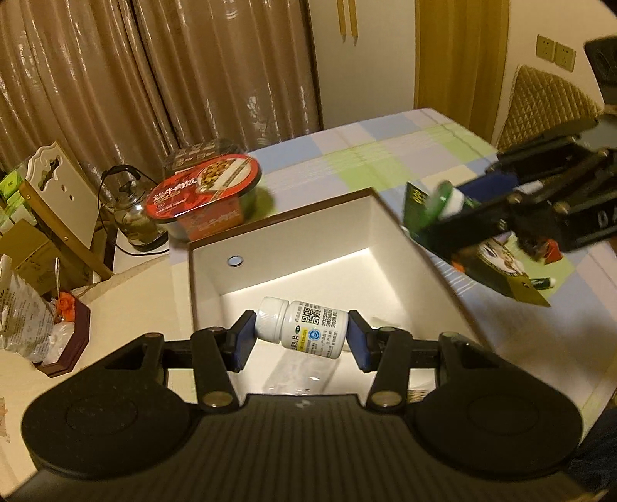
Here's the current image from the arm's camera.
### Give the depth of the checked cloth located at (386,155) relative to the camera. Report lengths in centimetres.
60.7 centimetres.

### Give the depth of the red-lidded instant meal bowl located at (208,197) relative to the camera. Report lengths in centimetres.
42.3 centimetres.

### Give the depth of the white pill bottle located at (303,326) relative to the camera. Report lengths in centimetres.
13.8 centimetres.

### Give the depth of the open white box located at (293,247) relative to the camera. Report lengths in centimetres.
38.7 centimetres.

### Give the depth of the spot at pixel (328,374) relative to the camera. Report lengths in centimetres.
30.7 centimetres.

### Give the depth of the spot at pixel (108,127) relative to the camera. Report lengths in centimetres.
111.7 centimetres.

